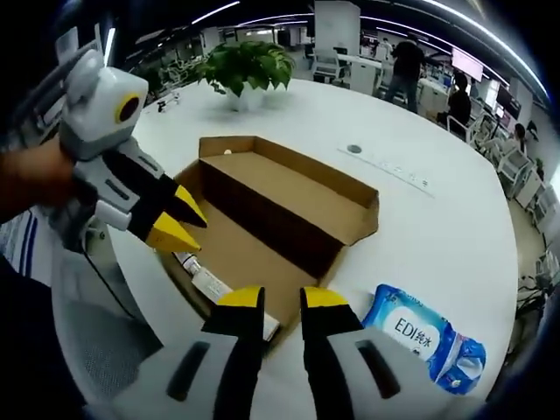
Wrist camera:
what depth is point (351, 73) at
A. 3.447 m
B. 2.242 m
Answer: B.
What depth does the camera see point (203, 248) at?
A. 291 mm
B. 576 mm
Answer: A.
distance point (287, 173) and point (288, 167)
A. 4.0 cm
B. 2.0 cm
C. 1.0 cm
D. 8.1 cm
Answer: A.
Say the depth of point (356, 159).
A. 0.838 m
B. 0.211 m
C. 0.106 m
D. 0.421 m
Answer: D.
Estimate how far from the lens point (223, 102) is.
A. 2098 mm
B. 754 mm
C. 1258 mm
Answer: B.
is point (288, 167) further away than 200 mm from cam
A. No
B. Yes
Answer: B.
